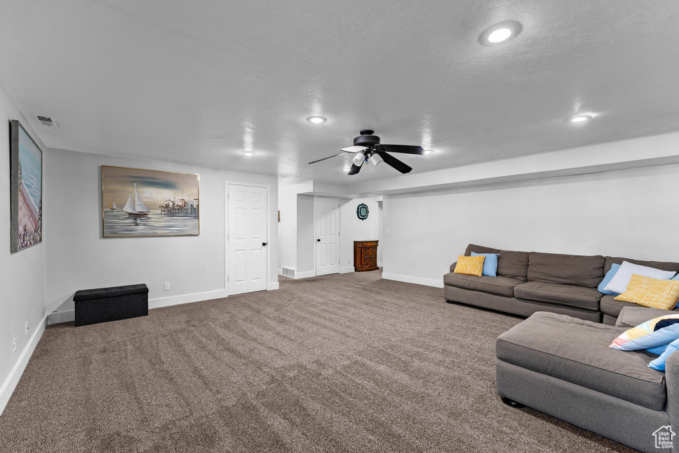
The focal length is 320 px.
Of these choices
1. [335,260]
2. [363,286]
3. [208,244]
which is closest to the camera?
[208,244]

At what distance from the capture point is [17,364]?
267 centimetres

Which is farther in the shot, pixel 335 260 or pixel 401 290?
pixel 335 260

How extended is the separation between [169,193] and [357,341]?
384 cm

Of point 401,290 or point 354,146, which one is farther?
point 401,290

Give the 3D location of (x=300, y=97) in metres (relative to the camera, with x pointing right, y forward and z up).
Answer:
(-0.32, 2.58, 1.05)

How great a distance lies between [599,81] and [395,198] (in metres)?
5.32

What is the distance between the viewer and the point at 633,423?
6.00ft

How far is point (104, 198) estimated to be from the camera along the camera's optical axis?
461 centimetres

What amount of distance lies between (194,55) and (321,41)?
0.80 meters

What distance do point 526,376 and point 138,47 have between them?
10.8 feet

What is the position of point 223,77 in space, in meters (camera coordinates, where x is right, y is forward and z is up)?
(-0.82, 2.24, 1.05)

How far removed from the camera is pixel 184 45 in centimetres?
183

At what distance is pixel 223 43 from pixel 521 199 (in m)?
5.39

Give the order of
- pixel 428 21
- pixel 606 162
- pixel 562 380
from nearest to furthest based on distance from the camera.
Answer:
pixel 428 21 < pixel 562 380 < pixel 606 162

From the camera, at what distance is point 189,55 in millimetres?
1940

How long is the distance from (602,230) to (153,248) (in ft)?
22.6

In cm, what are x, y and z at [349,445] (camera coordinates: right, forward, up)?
(6, 190, -131)

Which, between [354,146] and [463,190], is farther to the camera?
[463,190]

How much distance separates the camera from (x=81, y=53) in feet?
6.30

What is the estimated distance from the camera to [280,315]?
4.62 m

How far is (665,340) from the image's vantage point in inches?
76.5

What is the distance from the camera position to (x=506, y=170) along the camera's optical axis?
4.99 m
